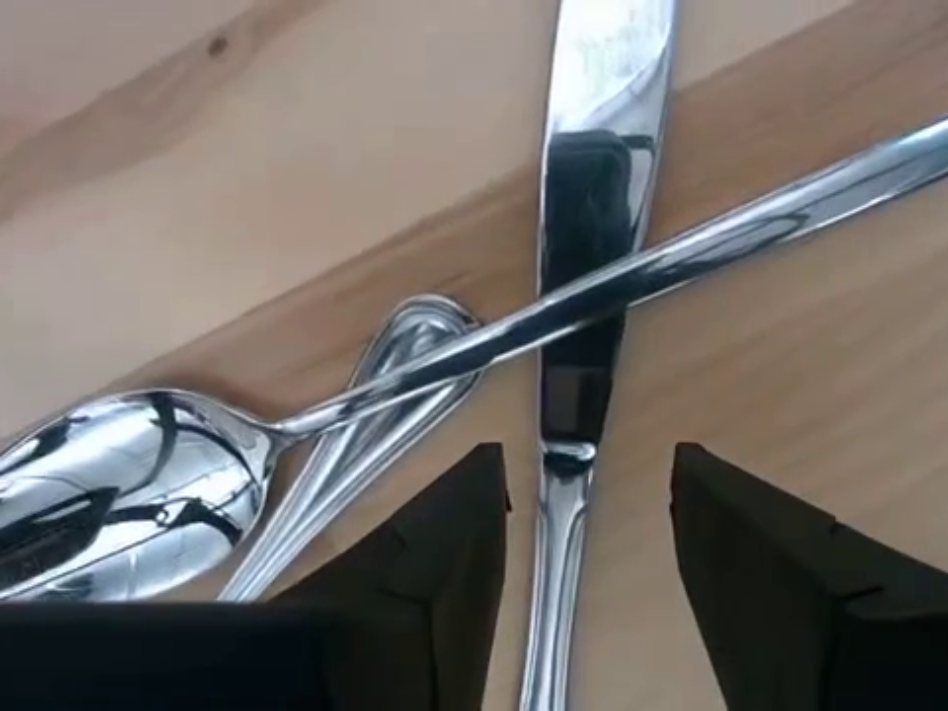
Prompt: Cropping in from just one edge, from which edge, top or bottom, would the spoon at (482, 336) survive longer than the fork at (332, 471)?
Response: bottom

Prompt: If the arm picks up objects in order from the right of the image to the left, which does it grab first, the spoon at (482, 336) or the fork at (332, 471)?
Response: the spoon

